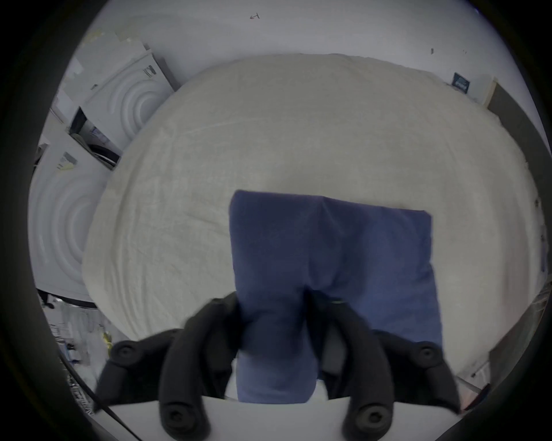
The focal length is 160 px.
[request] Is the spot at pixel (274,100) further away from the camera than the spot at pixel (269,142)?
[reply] Yes.
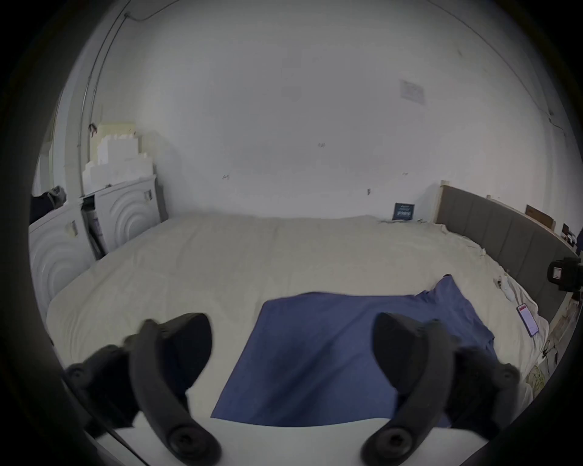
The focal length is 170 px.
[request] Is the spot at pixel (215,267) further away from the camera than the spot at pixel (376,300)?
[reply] Yes.
